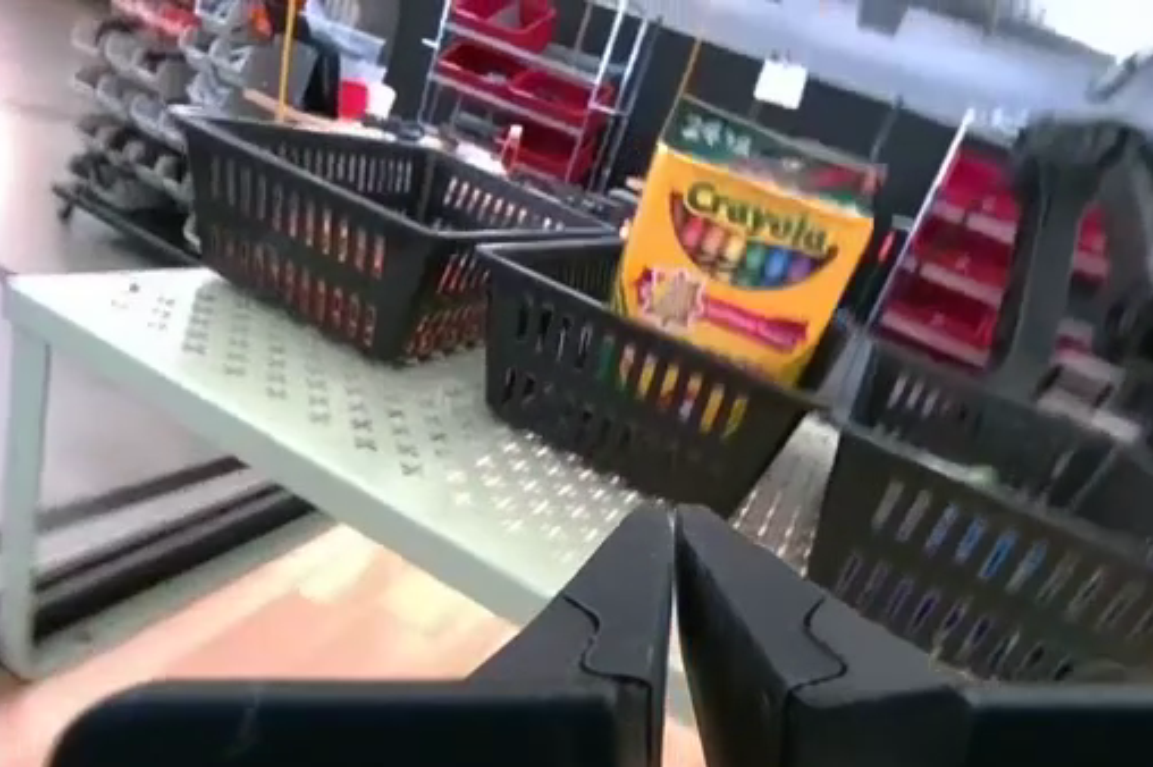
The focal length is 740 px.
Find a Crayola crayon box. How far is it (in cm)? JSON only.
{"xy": [741, 259], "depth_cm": 24.2}
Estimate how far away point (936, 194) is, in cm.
402.8
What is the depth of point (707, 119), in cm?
24.7
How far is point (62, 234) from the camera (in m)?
2.71
